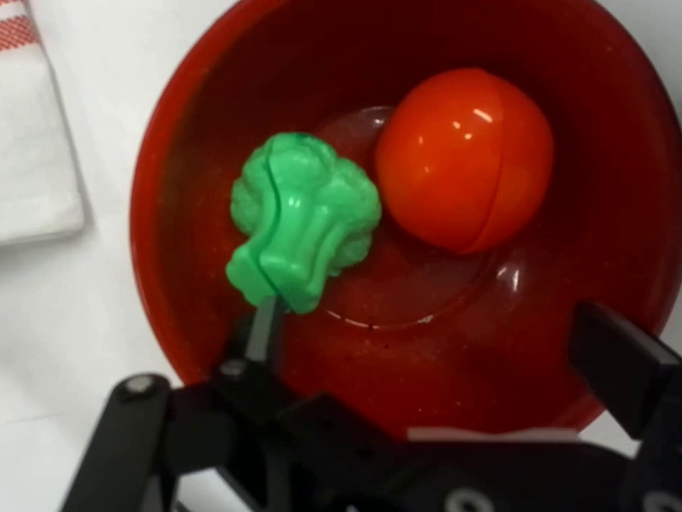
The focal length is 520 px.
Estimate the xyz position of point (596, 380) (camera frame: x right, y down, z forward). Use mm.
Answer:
(71, 35, 148)

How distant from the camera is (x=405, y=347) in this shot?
207 millimetres

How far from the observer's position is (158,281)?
0.161 metres

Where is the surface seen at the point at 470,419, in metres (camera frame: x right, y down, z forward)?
(0.044, 0.056, 0.179)

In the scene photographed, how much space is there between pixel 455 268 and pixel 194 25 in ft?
0.445

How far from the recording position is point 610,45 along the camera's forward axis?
139mm

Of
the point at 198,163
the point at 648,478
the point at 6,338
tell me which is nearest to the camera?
the point at 648,478

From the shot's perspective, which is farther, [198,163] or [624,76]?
[198,163]

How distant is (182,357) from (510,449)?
106 millimetres

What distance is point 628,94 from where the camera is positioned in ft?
0.469

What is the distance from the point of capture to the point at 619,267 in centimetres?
16.3

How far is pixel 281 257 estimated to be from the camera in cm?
15.3

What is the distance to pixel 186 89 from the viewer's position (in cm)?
15.1

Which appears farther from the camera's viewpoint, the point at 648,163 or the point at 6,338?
the point at 6,338

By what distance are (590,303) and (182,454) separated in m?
0.118

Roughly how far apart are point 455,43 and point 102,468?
148 mm

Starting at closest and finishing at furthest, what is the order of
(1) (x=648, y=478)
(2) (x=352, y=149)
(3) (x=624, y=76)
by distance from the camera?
1. (1) (x=648, y=478)
2. (3) (x=624, y=76)
3. (2) (x=352, y=149)

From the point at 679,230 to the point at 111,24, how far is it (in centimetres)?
20.2

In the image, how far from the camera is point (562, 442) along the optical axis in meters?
0.099

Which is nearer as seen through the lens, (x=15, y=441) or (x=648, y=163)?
(x=648, y=163)

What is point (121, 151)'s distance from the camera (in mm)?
203

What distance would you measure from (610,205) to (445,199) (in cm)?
5.1

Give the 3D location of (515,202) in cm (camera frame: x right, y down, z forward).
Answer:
(5.3, -1.7, 16.2)
